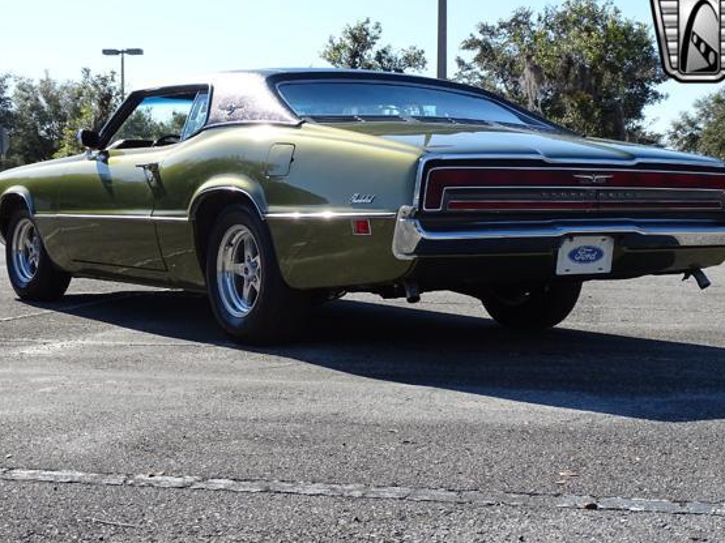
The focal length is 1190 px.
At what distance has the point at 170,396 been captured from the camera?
4858 millimetres

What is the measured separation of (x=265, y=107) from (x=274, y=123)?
0.76 feet

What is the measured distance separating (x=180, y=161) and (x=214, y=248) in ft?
2.07

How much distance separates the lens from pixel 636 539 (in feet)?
9.53

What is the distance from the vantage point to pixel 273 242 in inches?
233

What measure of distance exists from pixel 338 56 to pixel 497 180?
3125 centimetres

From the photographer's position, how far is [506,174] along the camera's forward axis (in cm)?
532

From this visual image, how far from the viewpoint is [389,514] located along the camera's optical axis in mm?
3119

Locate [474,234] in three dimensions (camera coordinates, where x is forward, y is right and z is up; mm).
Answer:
(5241, 494, 164)

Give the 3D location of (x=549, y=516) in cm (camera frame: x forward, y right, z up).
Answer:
(310, 49, -64)

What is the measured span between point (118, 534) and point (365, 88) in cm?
412

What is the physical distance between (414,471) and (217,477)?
589 mm

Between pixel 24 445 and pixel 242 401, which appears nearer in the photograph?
pixel 24 445

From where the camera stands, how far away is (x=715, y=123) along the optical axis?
55.6m

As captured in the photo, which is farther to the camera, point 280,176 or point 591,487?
point 280,176

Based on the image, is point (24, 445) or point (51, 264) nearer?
point (24, 445)

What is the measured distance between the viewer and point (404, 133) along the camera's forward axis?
5675 millimetres

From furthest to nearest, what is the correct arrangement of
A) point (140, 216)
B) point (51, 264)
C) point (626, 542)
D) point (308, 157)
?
point (51, 264) → point (140, 216) → point (308, 157) → point (626, 542)

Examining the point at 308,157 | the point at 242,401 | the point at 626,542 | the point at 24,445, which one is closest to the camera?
the point at 626,542

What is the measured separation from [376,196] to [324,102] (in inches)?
50.7

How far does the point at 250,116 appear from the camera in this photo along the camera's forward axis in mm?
6425

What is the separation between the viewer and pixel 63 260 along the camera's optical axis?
8.02 m

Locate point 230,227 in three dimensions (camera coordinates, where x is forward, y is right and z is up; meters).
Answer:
(6.30, -0.70, 0.23)
